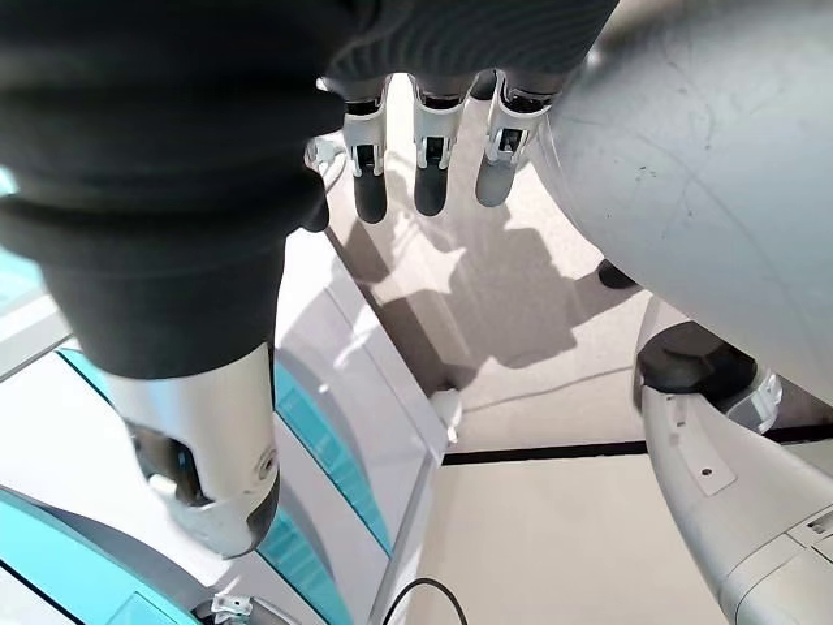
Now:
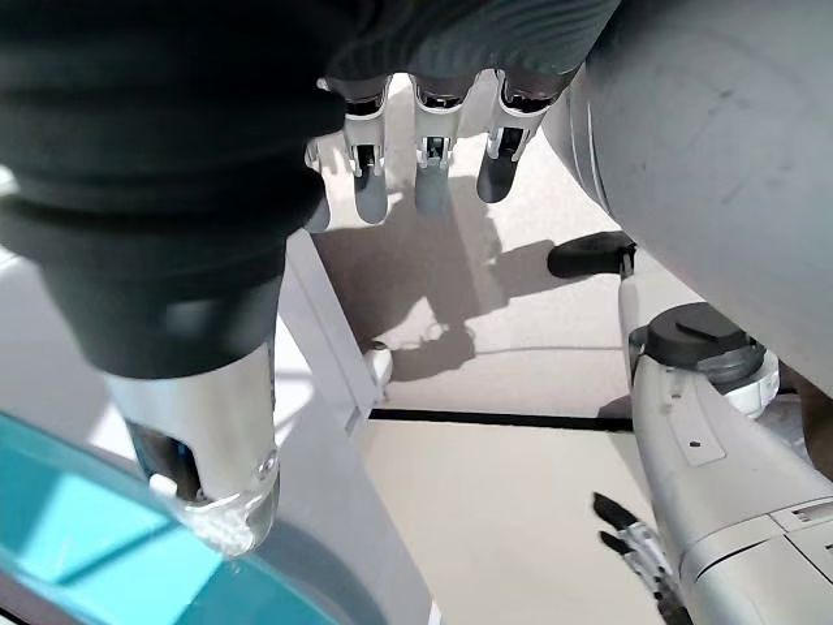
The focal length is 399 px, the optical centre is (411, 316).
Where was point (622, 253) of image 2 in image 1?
hidden
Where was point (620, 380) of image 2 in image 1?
hidden
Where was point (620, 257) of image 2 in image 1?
hidden
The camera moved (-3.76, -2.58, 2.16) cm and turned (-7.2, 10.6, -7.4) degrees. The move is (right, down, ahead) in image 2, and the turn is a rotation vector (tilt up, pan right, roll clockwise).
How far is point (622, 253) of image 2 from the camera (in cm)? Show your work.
Same point in image 1: hidden, so can't triangulate
Estimated depth ~ 68.6 cm
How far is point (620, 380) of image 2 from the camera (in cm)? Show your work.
Same point in image 1: hidden, so can't triangulate
Estimated depth ~ 89.0 cm
